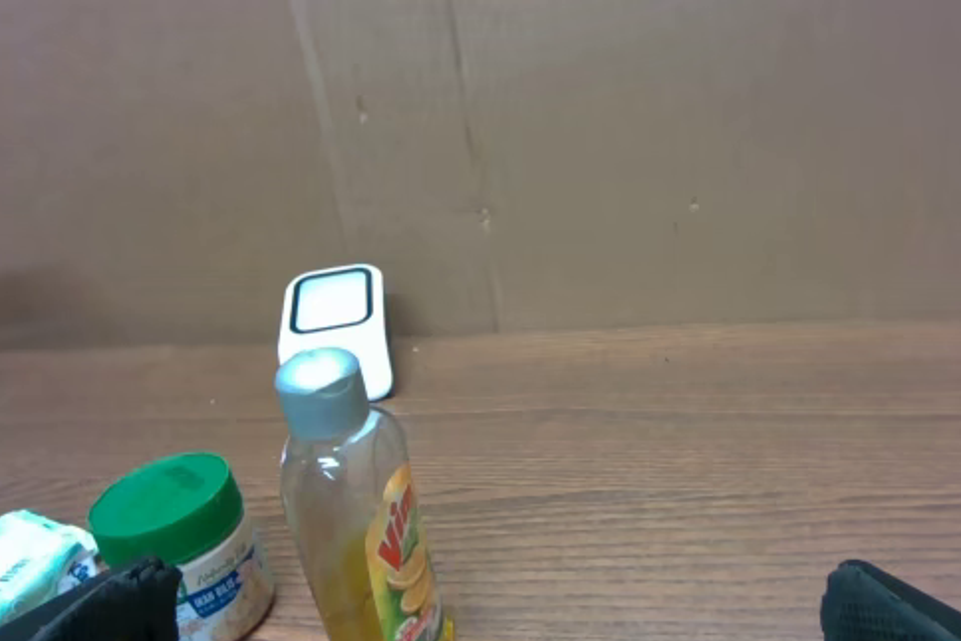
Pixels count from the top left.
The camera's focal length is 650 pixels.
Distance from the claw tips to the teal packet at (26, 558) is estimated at 0.334 m.
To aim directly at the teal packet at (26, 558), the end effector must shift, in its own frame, down.
